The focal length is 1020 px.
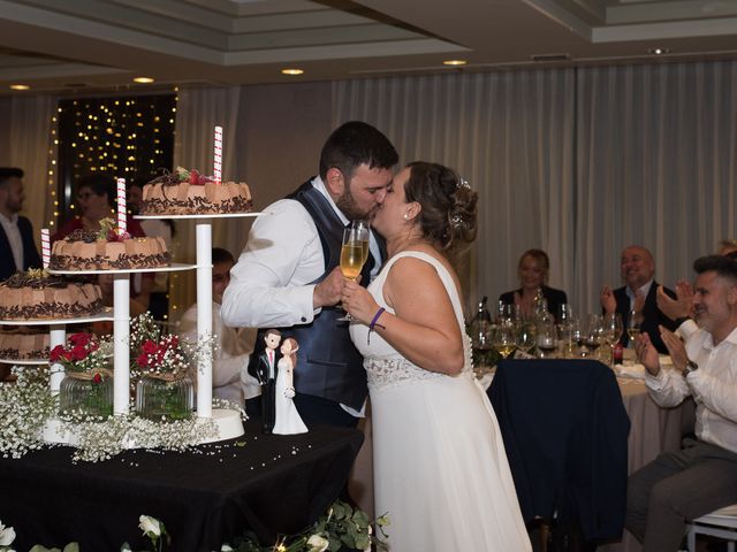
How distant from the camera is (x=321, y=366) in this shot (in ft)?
10.7

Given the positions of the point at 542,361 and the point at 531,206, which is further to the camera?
the point at 531,206

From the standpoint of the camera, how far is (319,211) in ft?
10.9

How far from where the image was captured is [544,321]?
17.8ft

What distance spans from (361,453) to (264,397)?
2.12m

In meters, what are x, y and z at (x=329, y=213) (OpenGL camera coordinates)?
(-0.13, 0.21, -3.34)

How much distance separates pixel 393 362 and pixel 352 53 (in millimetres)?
4899

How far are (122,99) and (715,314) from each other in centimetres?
738

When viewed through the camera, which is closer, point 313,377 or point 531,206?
point 313,377

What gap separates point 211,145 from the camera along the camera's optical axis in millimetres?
9727

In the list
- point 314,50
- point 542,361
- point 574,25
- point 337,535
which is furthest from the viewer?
point 314,50

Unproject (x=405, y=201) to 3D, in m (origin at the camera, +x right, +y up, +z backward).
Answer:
(0.12, 0.24, -3.23)

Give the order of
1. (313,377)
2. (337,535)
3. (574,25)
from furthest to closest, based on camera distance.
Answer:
1. (574,25)
2. (313,377)
3. (337,535)

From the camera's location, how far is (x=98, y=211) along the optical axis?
7.70 meters

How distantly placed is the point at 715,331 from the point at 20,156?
8292 mm

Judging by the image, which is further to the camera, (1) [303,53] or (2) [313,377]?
(1) [303,53]

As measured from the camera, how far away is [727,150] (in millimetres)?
7969

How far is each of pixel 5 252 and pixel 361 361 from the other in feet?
15.8

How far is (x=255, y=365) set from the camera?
3.24m

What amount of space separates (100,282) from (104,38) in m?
2.06

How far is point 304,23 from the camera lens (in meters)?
7.53

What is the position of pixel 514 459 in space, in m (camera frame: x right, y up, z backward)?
(0.63, -0.80, -4.43)

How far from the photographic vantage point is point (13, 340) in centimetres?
280
